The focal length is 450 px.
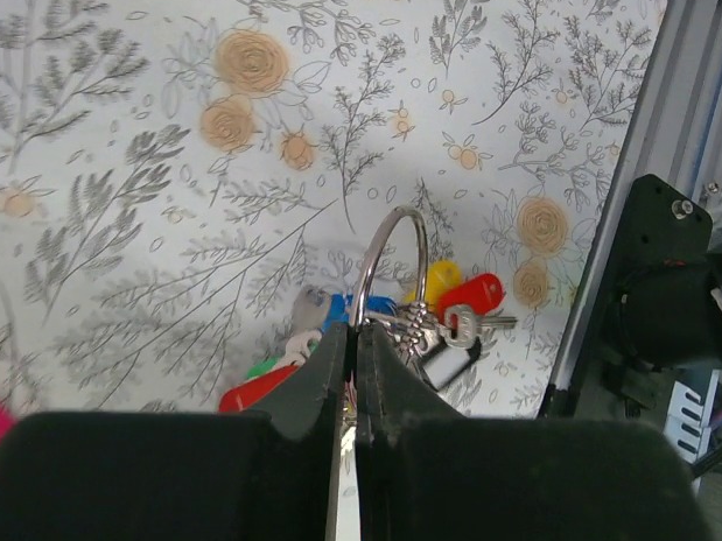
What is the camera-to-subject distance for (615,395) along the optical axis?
0.280 meters

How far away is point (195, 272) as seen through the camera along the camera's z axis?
0.226m

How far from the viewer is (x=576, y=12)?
334mm

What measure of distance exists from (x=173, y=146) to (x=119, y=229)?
0.165 ft

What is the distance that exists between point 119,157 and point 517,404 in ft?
0.842

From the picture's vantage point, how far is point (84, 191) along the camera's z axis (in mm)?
217

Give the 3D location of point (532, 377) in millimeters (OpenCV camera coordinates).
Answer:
(105, 65, 275)

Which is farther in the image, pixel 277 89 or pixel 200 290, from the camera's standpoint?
pixel 277 89

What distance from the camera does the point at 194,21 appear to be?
246 millimetres

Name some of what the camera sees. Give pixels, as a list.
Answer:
- keyring [429,330]

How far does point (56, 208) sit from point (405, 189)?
0.589 feet

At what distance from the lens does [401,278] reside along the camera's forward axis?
10.19 inches

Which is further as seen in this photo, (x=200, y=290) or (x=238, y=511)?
(x=200, y=290)

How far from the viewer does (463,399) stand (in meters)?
0.259

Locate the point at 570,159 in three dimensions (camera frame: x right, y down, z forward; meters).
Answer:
(0.144, -0.076, 0.310)

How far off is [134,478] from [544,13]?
38.3 centimetres

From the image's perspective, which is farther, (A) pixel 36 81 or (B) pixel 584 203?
(B) pixel 584 203

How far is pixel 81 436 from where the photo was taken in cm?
3.2
